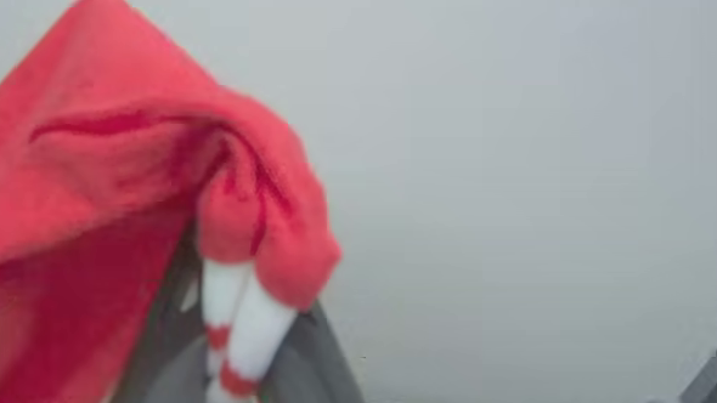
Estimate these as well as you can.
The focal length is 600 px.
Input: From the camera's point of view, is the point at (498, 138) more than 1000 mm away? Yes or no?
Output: no
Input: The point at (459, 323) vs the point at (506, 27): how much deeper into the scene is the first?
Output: Something like 191 mm.
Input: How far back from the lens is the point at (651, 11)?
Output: It's roughly 521 mm from the lens.
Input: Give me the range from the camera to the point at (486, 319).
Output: 718 mm or so.
